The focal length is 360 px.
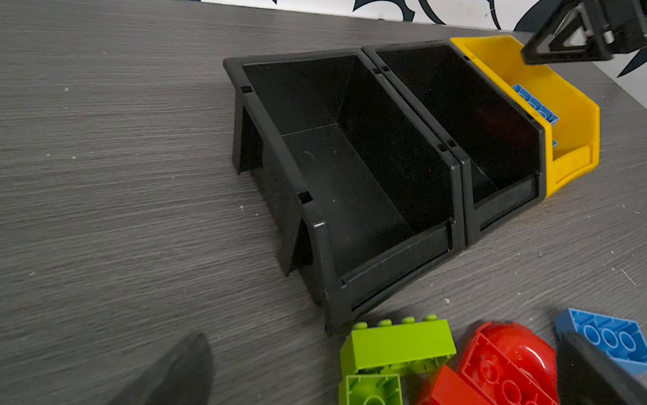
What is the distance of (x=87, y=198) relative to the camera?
0.889 ft

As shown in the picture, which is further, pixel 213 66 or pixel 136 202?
pixel 213 66

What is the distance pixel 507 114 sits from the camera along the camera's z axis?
31.4 cm

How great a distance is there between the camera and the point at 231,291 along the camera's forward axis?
250mm

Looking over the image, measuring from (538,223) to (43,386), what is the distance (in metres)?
0.379

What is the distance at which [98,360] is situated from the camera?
0.722ft

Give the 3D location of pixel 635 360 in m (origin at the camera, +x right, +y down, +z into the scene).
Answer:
(0.238, 0.113, 0.252)

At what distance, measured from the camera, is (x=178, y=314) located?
23.8 centimetres

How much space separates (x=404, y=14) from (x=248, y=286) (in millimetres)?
518

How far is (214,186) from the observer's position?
294 millimetres

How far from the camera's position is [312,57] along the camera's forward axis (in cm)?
28.2

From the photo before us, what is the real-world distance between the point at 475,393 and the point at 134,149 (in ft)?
0.949

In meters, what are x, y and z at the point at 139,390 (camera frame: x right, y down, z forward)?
(-0.035, 0.034, 0.083)

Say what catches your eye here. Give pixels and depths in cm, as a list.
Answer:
- green bricks [397,344]: 21.6 cm

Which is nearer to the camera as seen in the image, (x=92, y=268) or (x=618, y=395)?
(x=618, y=395)

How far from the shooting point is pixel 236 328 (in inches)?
9.40

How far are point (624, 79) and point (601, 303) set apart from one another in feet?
1.960
